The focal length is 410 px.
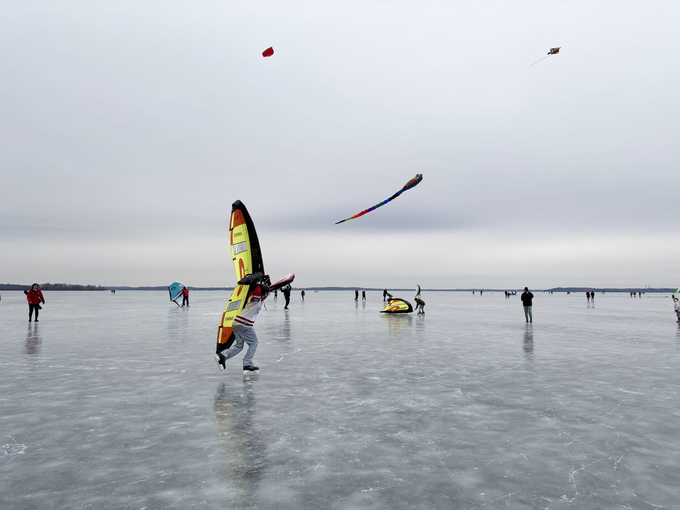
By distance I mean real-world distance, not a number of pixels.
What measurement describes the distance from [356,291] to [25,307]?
34686mm

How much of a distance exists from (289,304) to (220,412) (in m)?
37.2

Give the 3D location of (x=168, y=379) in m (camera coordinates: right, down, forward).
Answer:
(-3.27, 2.37, 7.86)

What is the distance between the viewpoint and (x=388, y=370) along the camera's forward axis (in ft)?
28.4

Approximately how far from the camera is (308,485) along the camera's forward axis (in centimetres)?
363

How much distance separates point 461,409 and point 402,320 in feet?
53.4

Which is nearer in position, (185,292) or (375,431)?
(375,431)

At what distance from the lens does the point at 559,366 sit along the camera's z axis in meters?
9.16

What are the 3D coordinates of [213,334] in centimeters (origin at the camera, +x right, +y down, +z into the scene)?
(-469, 296, 1529)

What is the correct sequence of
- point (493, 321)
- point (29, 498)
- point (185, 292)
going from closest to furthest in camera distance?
point (29, 498)
point (493, 321)
point (185, 292)

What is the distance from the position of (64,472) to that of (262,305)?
5322 mm

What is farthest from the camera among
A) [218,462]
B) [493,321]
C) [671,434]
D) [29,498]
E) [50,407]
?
[493,321]

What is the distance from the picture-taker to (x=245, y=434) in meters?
4.92

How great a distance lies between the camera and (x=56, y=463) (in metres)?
4.09

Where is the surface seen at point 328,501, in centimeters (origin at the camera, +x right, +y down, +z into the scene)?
(-9, 202, 337)

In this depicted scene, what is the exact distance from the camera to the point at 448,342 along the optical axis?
1323cm

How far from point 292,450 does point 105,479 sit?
5.78 feet

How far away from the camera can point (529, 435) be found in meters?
4.88

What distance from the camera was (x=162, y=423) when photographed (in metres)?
5.32

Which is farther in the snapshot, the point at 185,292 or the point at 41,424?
the point at 185,292

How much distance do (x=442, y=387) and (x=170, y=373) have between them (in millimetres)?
5379

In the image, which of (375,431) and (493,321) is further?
(493,321)

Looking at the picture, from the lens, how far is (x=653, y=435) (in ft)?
16.0
